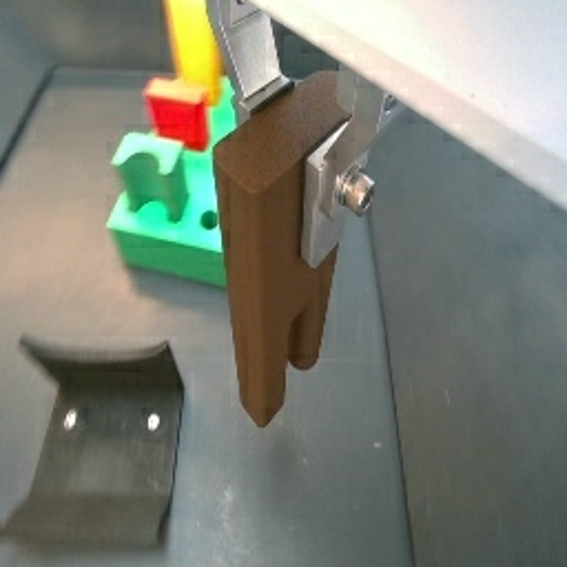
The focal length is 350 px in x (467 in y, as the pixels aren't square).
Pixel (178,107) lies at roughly 384 mm from the camera.
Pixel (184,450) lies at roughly 316 mm from the camera.
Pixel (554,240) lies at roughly 274 mm from the camera.
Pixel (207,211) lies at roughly 377 mm from the camera.
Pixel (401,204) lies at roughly 406 mm from the camera.
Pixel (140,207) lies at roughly 373 mm from the camera.
